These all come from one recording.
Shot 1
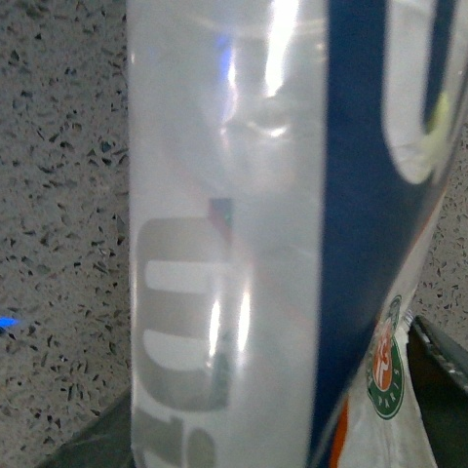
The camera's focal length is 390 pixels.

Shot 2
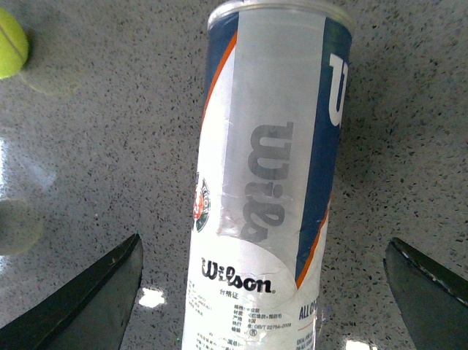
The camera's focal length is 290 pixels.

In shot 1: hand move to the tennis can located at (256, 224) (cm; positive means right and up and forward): (-1, 4, -2)
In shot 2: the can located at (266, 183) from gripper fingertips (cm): 3
